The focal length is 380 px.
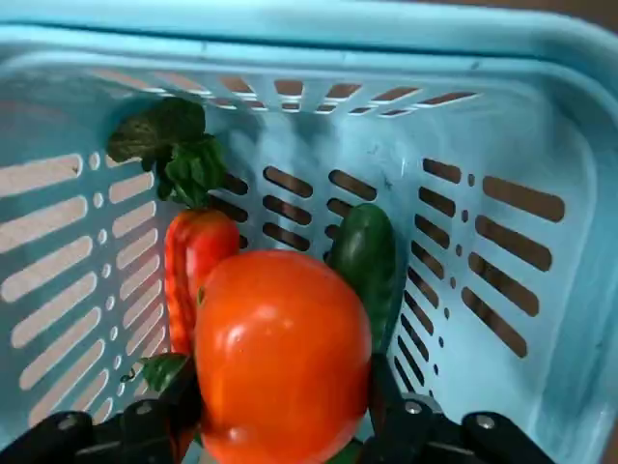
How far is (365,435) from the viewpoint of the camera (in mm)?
239

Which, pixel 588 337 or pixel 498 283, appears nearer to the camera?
pixel 588 337

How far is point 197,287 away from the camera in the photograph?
21.0 cm

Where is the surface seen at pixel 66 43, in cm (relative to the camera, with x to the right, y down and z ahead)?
(-5.0, -3.9, 7.6)

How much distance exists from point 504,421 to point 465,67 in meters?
0.089

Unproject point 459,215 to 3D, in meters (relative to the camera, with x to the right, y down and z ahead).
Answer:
(0.071, -0.009, 0.177)

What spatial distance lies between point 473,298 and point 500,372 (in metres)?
0.032

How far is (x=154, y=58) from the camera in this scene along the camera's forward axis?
0.080m

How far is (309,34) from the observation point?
7.4cm

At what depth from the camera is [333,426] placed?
0.118 m

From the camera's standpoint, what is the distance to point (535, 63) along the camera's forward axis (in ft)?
0.261

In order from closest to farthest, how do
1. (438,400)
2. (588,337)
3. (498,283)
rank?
(588,337) → (498,283) → (438,400)

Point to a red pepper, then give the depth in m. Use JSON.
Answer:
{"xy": [198, 272], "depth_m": 0.207}

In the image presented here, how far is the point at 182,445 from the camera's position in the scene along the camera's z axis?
11.4cm

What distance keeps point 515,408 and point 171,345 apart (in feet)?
0.634

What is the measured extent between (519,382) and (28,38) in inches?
6.76

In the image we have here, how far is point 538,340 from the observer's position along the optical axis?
12.4cm

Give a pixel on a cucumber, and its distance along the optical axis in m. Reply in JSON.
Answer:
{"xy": [367, 257], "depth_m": 0.217}

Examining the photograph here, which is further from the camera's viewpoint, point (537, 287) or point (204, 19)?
point (537, 287)
